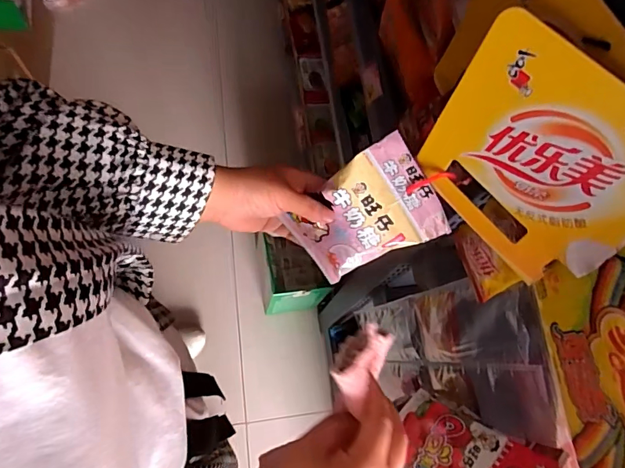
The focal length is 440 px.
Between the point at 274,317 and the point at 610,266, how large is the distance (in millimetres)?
1146

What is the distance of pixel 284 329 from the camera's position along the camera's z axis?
1357 millimetres

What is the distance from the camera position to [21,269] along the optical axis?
0.656 ft

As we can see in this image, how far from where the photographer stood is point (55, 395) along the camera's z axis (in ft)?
0.659

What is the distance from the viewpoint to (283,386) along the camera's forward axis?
1287mm

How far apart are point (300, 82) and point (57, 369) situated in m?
1.380

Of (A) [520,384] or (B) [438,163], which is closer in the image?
(B) [438,163]

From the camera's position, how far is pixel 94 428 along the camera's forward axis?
211mm

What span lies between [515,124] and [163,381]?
0.309 m

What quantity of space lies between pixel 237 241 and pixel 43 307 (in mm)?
1227

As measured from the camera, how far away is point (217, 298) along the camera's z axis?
141.2 centimetres

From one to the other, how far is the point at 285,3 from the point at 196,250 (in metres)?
0.960

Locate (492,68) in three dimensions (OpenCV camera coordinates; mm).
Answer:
(127, -117, 311)

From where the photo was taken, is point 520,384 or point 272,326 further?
point 272,326

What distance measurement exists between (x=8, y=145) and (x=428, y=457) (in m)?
0.441

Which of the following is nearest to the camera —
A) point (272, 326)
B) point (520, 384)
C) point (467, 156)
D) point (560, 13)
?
point (560, 13)

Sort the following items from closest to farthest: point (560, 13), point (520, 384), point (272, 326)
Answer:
point (560, 13), point (520, 384), point (272, 326)

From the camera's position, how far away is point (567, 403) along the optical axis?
0.357 metres

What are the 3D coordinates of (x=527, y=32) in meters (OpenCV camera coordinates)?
(0.136, -0.128, 0.277)

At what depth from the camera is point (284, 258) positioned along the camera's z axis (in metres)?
1.313

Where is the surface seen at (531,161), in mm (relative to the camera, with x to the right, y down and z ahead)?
(157, -52, 315)

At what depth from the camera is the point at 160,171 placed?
15.22 inches

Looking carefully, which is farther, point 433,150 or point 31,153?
point 433,150
